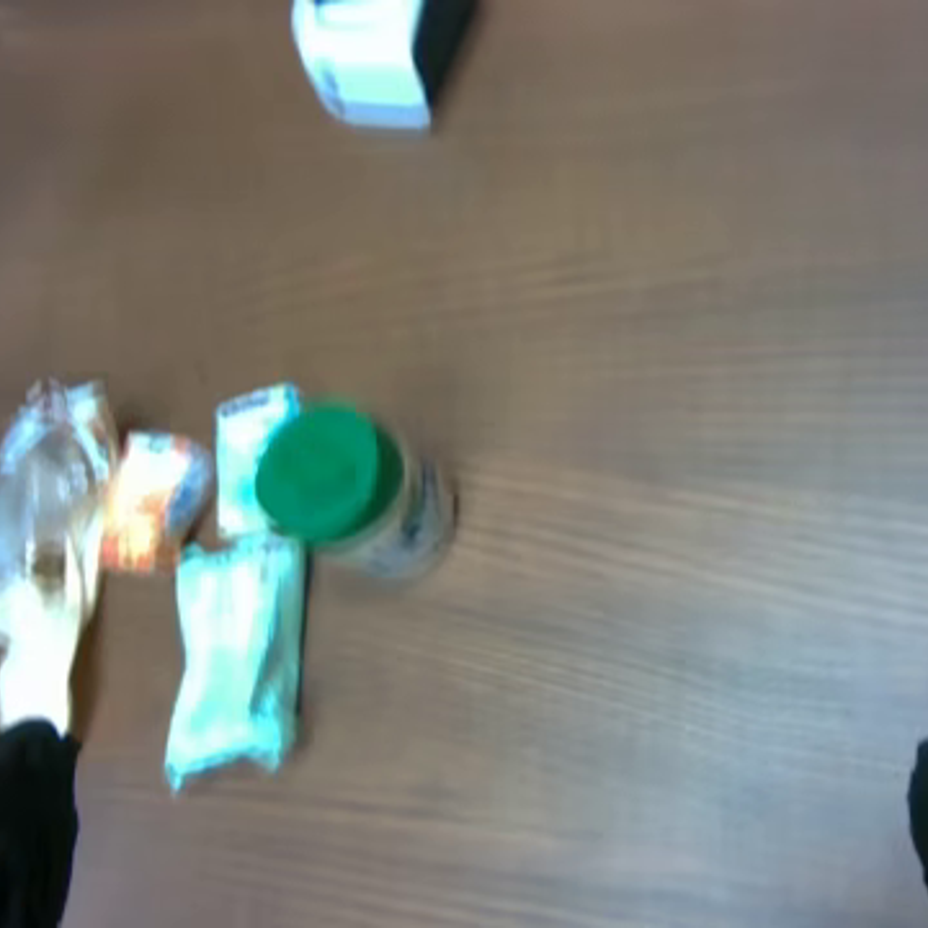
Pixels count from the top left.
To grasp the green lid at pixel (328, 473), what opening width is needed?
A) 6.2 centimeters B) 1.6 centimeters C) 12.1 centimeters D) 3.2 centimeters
A
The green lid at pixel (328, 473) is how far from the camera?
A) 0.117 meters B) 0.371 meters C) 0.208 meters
B
